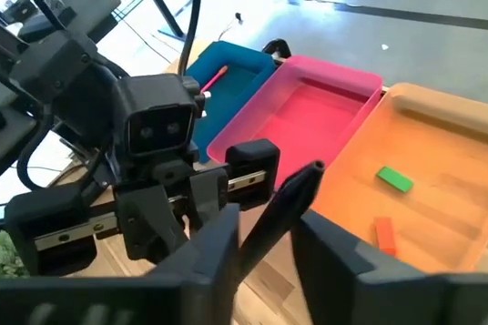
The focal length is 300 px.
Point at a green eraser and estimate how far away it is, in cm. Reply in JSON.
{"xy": [394, 179], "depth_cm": 42.0}
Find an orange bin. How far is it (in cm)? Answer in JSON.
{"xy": [452, 182], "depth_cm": 39.5}
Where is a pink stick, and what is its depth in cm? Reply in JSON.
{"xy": [215, 78], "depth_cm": 70.8}
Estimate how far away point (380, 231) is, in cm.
39.2
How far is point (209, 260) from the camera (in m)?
0.064
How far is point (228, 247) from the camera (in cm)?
7.2
